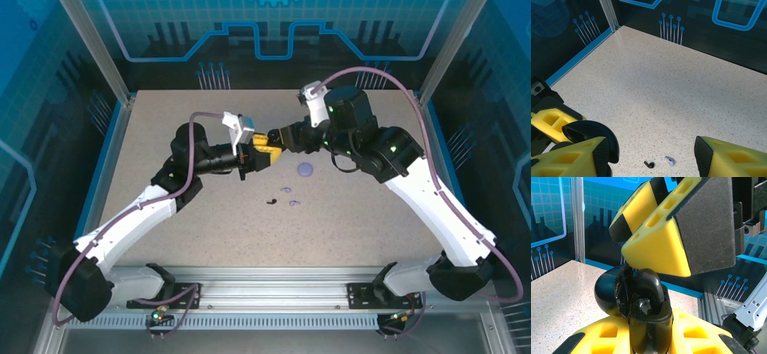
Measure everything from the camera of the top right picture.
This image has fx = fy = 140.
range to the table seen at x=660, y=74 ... 60 centimetres
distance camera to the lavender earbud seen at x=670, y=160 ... 41 centimetres
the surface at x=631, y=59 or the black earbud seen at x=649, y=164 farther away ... the surface at x=631, y=59
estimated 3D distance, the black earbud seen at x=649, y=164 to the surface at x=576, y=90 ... 43 centimetres
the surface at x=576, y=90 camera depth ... 61 centimetres
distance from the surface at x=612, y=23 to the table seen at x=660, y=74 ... 48 centimetres
